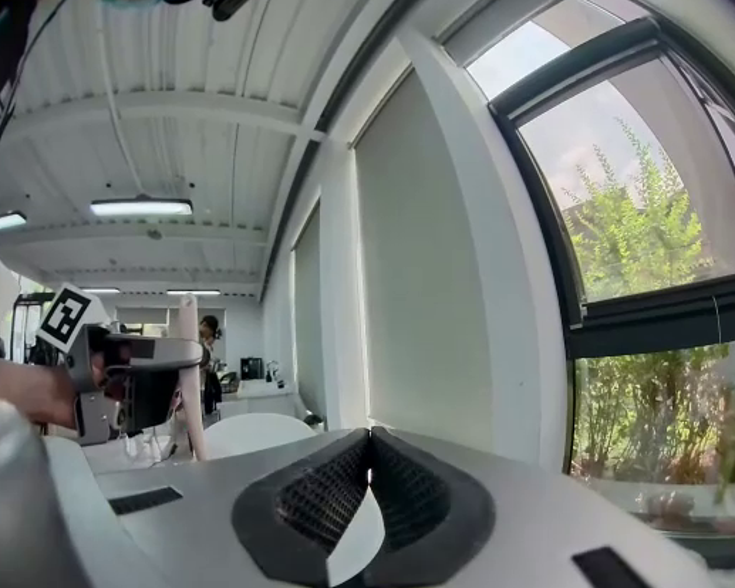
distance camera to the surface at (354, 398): 42 inches
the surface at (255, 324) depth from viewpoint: 149 inches
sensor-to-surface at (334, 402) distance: 42 inches
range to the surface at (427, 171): 33 inches
